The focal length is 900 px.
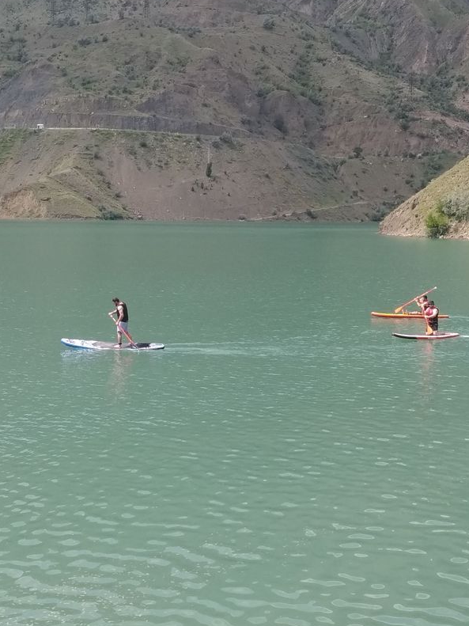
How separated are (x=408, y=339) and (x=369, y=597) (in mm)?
32504

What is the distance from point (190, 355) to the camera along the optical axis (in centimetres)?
4256

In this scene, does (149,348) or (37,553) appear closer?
(37,553)

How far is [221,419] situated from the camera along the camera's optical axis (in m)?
31.1

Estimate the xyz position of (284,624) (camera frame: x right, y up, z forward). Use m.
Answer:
(0.91, -5.67, 16.61)

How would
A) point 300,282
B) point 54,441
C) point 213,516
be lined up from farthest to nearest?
1. point 300,282
2. point 54,441
3. point 213,516

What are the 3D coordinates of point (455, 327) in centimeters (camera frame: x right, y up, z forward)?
(1297, -83, 5286)

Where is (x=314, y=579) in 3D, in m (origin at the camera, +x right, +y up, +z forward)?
(1.61, -5.39, 18.38)

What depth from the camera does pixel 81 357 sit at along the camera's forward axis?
138ft

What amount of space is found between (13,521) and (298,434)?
10.7m

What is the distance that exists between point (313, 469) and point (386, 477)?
6.62 feet

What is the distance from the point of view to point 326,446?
1088 inches

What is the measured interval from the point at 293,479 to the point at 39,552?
25.1 ft

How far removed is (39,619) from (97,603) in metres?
1.16

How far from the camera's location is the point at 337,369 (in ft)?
131

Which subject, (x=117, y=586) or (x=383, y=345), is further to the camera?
(x=383, y=345)

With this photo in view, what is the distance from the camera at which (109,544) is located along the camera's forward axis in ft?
65.8

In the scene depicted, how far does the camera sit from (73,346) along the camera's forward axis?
4379 cm

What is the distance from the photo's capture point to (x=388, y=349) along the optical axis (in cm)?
4583

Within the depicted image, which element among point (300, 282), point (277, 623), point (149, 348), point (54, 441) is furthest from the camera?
point (300, 282)

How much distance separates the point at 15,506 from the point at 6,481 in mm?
2012

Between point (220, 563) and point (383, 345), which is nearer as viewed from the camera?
point (220, 563)

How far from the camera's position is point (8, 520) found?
21.4 meters
